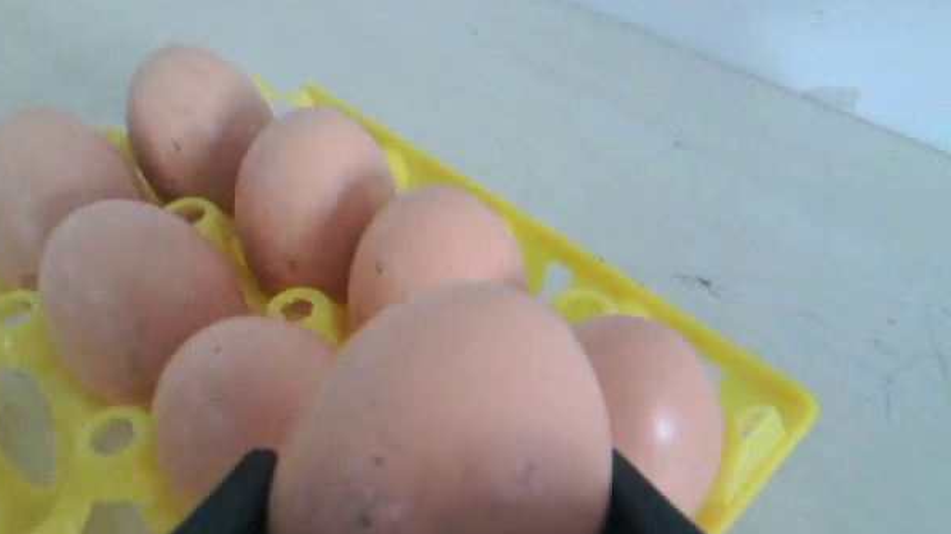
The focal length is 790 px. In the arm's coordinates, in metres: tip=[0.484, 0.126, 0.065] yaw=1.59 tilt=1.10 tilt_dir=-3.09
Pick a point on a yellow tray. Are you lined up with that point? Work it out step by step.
Yellow tray: pixel (107, 466)
Spot straight below the gripper: (433, 507)
Gap right in the picture ≈ -0.066 m
Gap up in the picture ≈ 0.023 m
Picture right, in the arm's axes = (cos(yaw), sin(yaw)) = (cos(1.59), sin(1.59)) = (-0.019, 1.000)
Picture up, in the arm's axes = (-sin(yaw), cos(yaw)) = (-1.000, -0.019)
Move = gap right * picture right + gap up * picture up = -0.066 * (-0.019, 1.000) + 0.023 * (-1.000, -0.019) = (-0.022, -0.066) m
New position = tip + move = (0.484, 0.126) + (-0.022, -0.066) = (0.462, 0.060) m
Length of the move = sqrt((-0.022)^2 + (-0.066)^2) = 0.070 m
Lined up (within 0.02 m)? 0.070 >= 0.02, so no
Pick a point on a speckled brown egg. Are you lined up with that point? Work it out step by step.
Speckled brown egg: pixel (200, 112)
Spot straight below the gripper: (433, 507)
Gap right in the picture ≈ -0.064 m
Gap up in the picture ≈ 0.119 m
Picture right, in the arm's axes = (cos(yaw), sin(yaw)) = (cos(1.59), sin(1.59)) = (-0.019, 1.000)
Picture up, in the arm's axes = (-sin(yaw), cos(yaw)) = (-1.000, -0.019)
Move = gap right * picture right + gap up * picture up = -0.064 * (-0.019, 1.000) + 0.119 * (-1.000, -0.019) = (-0.118, -0.066) m
New position = tip + move = (0.484, 0.126) + (-0.118, -0.066) = (0.366, 0.060) m
Length of the move = sqrt((-0.118)^2 + (-0.066)^2) = 0.135 m
Lined up (within 0.02 m)? 0.135 >= 0.02, so no
